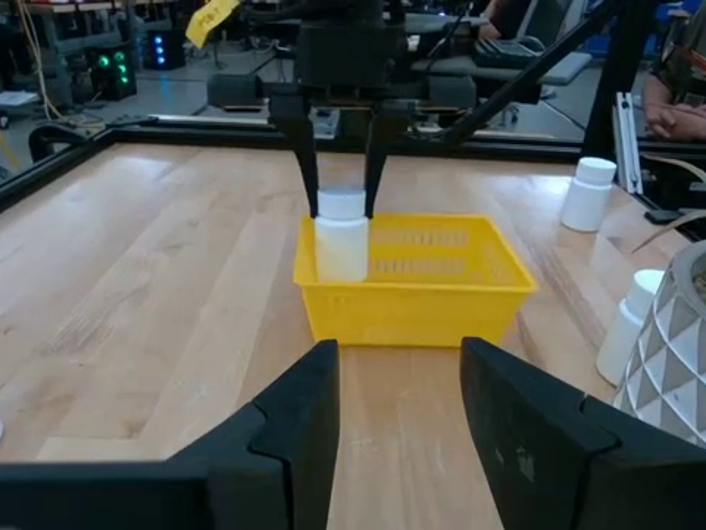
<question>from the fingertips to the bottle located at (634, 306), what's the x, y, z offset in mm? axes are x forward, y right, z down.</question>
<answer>170, 157, 3</answer>
